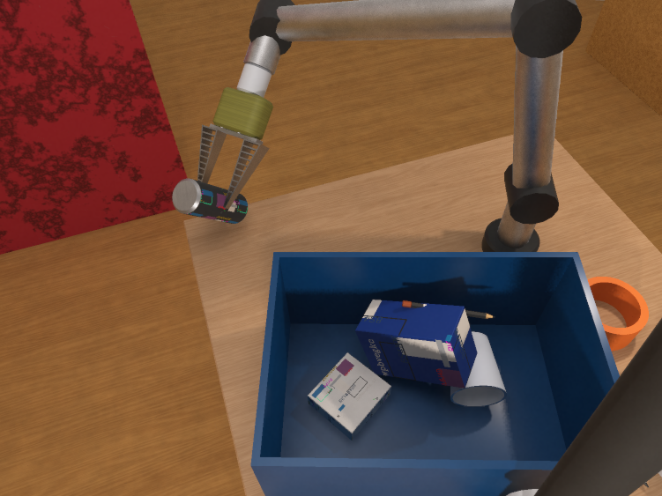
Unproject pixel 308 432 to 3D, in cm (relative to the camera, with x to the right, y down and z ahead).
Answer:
(-2.9, 24.2, 70.1)

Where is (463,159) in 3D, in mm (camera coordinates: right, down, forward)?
(252, -168, 1015)

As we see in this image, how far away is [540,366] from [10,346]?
1.60 meters

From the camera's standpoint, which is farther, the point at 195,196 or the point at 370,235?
the point at 370,235

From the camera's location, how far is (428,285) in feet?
2.34

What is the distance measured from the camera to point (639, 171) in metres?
2.08

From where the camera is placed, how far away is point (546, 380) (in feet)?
2.42

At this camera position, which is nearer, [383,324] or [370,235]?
[383,324]

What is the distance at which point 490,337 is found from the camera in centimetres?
77.9

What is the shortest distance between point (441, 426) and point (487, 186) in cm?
46.2

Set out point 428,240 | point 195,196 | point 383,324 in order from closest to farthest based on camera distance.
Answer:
1. point 383,324
2. point 195,196
3. point 428,240

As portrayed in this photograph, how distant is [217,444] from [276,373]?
37.39 inches

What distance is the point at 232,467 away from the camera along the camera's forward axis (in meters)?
1.43

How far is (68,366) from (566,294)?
1481 millimetres

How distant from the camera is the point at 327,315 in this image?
30.73 inches

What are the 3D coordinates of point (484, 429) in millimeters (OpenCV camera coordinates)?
(200, 237, 698)

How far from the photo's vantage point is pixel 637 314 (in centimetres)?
75.7

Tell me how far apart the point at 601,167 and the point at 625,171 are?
8.8cm

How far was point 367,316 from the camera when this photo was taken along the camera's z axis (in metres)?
0.69

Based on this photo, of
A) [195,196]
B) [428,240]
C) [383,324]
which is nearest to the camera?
[383,324]

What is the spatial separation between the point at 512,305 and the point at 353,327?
0.754 ft

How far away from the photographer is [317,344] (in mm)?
779
